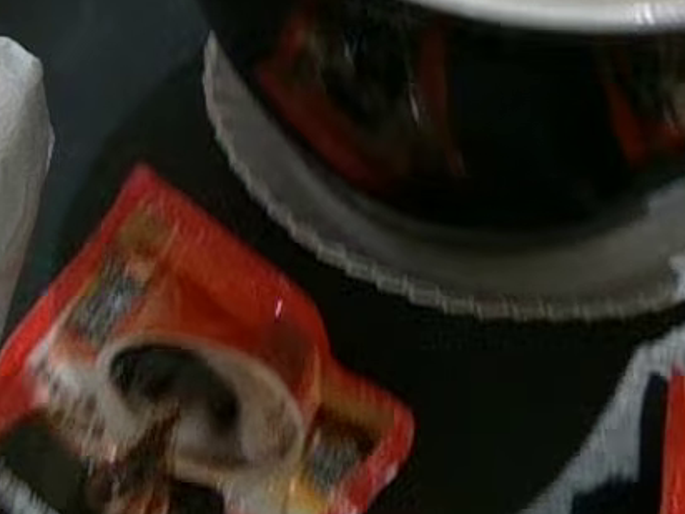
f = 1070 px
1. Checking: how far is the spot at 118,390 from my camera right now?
Approx. 0.166 m.
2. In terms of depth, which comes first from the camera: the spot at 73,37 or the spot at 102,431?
The spot at 102,431.
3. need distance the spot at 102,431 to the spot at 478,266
Approx. 0.061 m.
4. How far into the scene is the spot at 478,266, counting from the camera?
Approx. 0.164 m.
